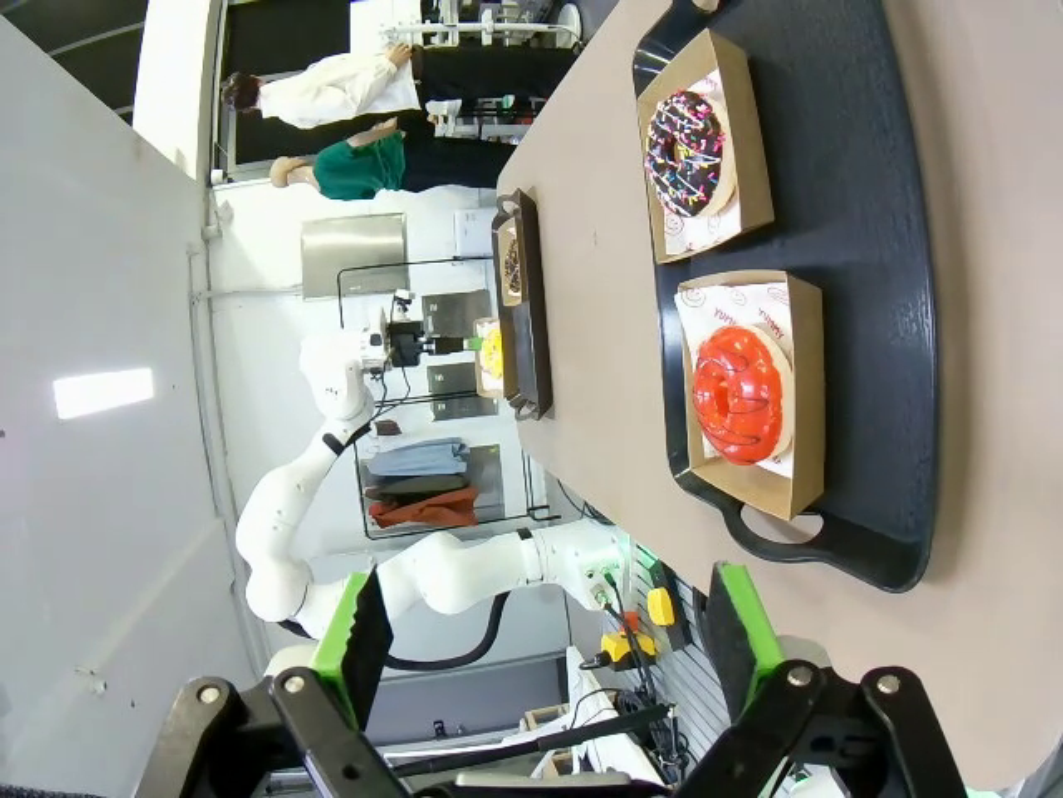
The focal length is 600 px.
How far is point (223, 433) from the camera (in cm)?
414.5
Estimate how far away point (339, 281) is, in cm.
428.4
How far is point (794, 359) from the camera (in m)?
0.315
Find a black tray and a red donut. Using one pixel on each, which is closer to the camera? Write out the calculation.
Black tray: pixel (847, 233), depth ≈ 29.1 cm
Red donut: pixel (743, 378), depth ≈ 35.0 cm
Compare the depths: 29.1 < 35.0
Closer to the camera: black tray
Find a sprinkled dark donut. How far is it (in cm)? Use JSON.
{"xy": [685, 133], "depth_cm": 37.2}
